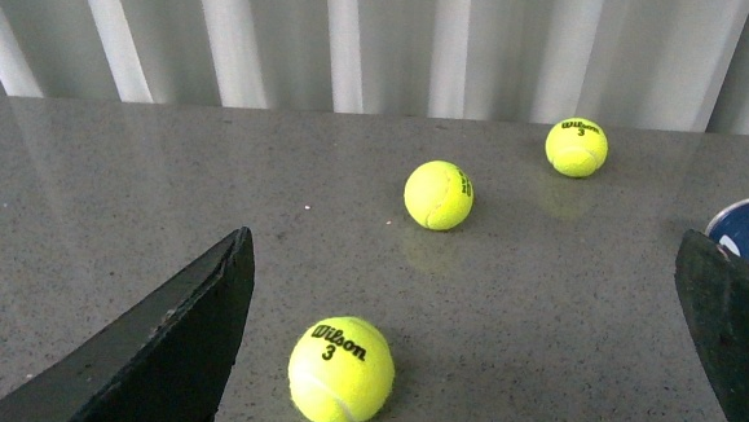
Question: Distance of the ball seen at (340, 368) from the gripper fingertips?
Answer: 24.2cm

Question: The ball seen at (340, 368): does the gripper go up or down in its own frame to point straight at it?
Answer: down

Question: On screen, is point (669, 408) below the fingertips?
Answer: yes

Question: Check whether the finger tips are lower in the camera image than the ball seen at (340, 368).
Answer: no

